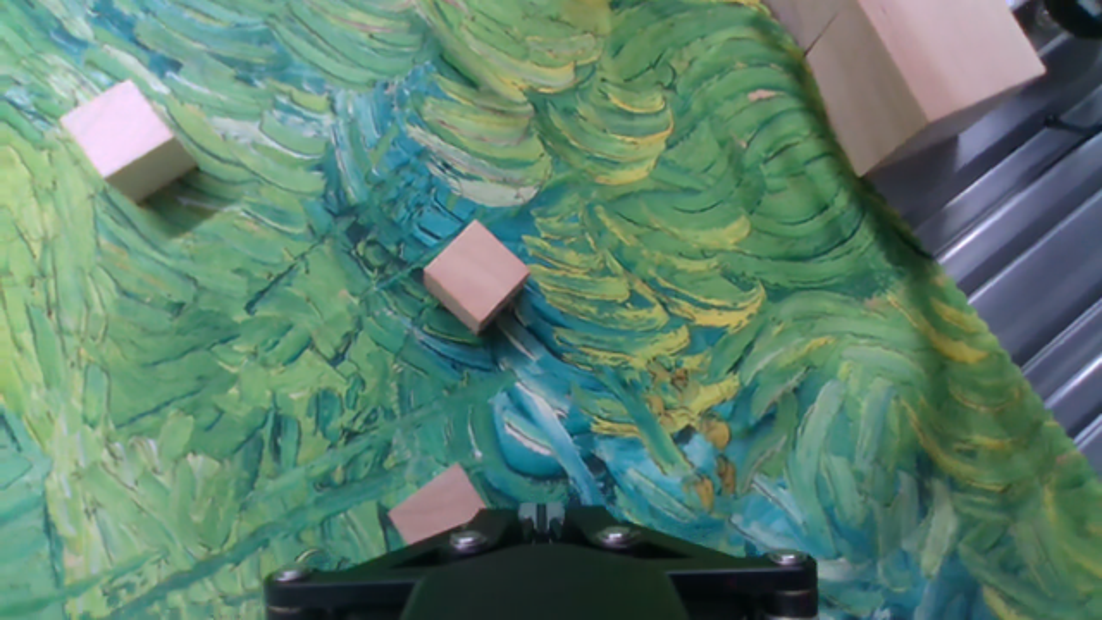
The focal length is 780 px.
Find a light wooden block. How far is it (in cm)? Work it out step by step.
Location: (445, 502)
Opposite edges: (401, 533), (473, 485)
Apparent span = √((473 - 401)² + (533 - 485)²) = 87 px
Actual span ≈ 3.0 cm
Depth = focal length · actual span / apparent span = 780 · 3.0 / 87 = 26.9 cm
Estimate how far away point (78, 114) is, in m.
0.291
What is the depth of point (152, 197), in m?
0.318
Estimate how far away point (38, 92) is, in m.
0.320
